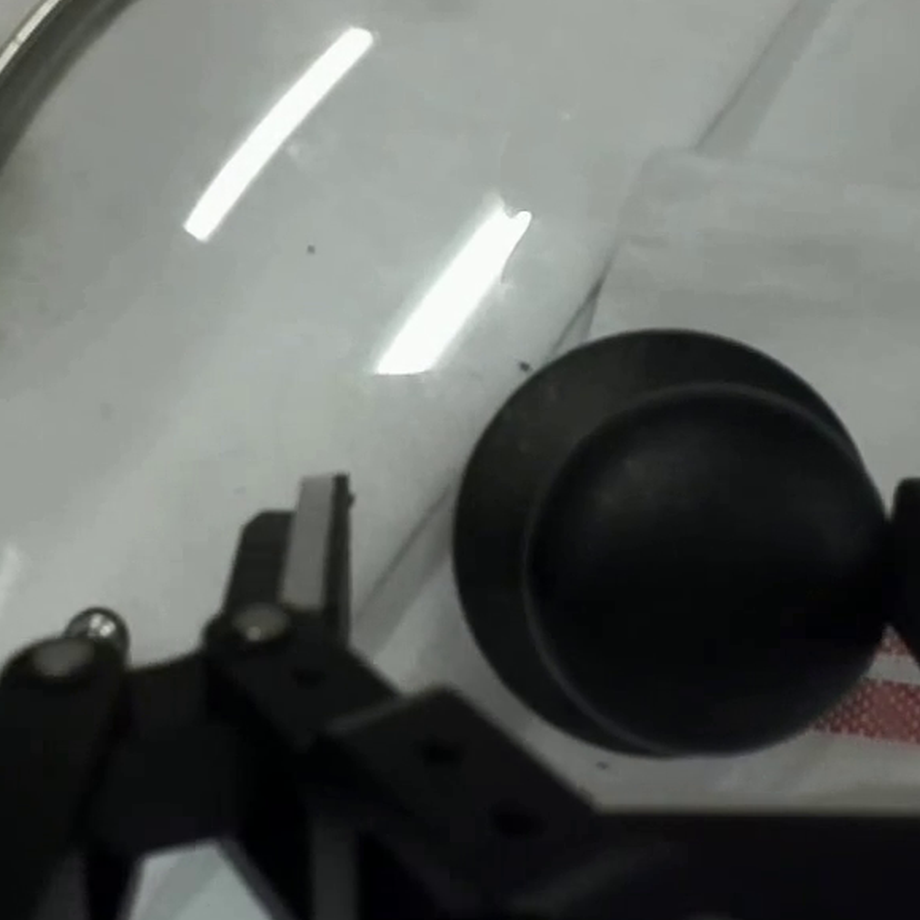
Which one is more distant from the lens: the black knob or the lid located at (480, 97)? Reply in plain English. The lid is more distant.
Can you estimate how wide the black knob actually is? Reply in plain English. Best guess: 2.2 in.
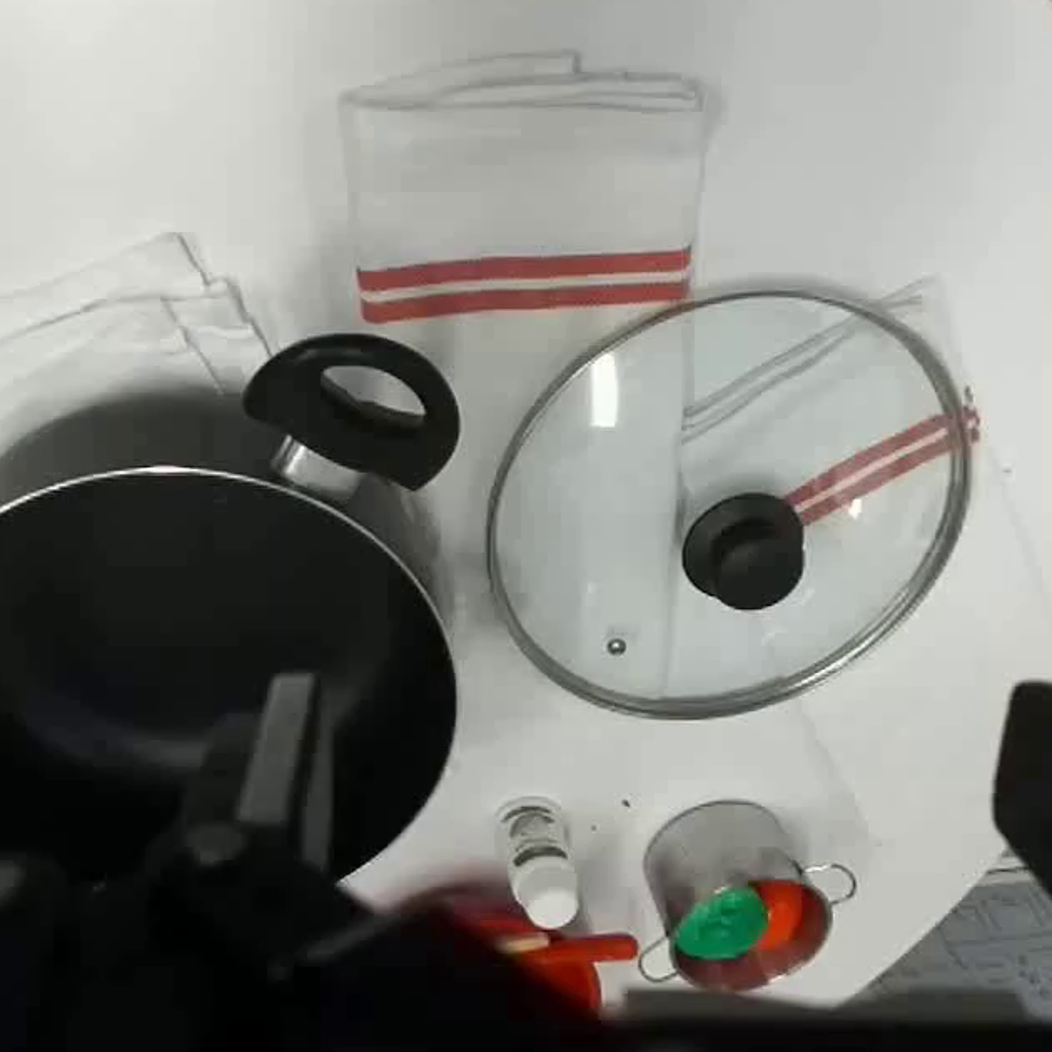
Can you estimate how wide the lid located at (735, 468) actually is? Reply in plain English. Best guess: 9.9 in.
